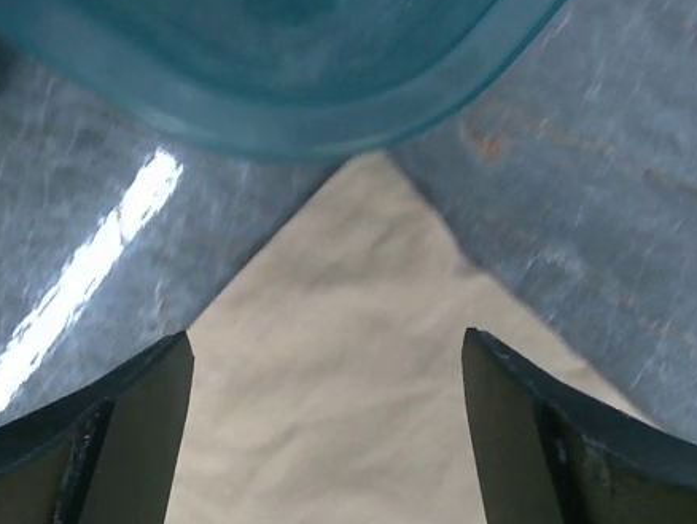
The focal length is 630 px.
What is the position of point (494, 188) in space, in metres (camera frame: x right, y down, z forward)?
(0.057, -0.029, 0.247)

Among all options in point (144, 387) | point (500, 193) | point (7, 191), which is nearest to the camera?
point (144, 387)

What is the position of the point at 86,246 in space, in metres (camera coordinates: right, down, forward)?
(-0.097, -0.006, 0.228)

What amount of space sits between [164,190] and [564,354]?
173 millimetres

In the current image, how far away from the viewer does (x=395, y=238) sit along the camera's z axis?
243mm

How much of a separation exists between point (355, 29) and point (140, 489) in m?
0.178

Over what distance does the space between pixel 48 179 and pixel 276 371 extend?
0.362 feet

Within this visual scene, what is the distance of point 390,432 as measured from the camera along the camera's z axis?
0.253 meters

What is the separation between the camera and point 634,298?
0.262m

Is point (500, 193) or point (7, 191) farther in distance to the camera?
point (500, 193)

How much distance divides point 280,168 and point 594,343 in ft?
0.487

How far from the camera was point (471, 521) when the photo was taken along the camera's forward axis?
266 mm

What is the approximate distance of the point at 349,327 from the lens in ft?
0.803

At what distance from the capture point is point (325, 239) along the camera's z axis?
0.239 meters

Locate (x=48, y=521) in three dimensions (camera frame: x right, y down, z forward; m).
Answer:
(-0.037, 0.032, 0.075)

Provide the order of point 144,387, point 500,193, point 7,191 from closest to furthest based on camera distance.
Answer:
point 144,387 < point 7,191 < point 500,193

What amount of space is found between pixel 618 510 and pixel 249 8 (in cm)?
20.5

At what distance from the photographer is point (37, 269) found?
0.226m

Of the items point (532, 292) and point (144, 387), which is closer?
point (144, 387)

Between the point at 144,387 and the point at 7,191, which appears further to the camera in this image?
the point at 7,191

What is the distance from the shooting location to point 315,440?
0.813 feet

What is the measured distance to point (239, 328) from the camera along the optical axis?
0.239 meters

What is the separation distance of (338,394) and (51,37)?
161 millimetres
